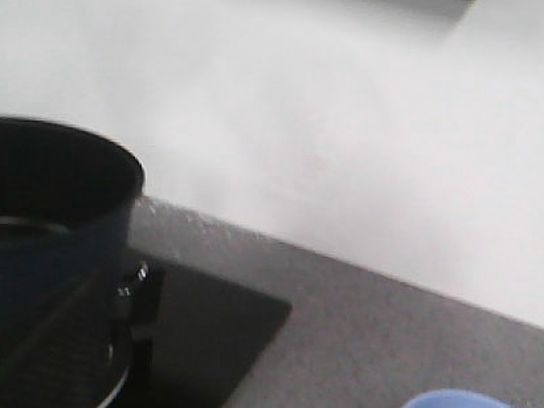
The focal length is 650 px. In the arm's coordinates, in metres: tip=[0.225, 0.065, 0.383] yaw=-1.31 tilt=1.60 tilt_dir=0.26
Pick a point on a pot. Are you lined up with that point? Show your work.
Pot: at (15, 223)
Spot straight below the gripper: below the picture
Error right in the picture ≈ -0.206 m
Error up in the picture ≈ 0.320 m
Picture right, in the arm's axes = (cos(yaw), sin(yaw)) = (cos(-1.31), sin(-1.31)) = (0.258, -0.966)
Picture up, in the arm's axes = (-sin(yaw), cos(yaw)) = (0.966, 0.258)
Move = error right * picture right + error up * picture up = -0.206 * (0.258, -0.966) + 0.320 * (0.966, 0.258) = (0.256, 0.282) m
Goal = tip + move = (0.225, 0.065) + (0.256, 0.282) = (0.481, 0.347) m
Length of the move = sqrt(0.256^2 + 0.282^2) = 0.381 m
Lined up (within 0.02 m)? 0.381 >= 0.02, so no
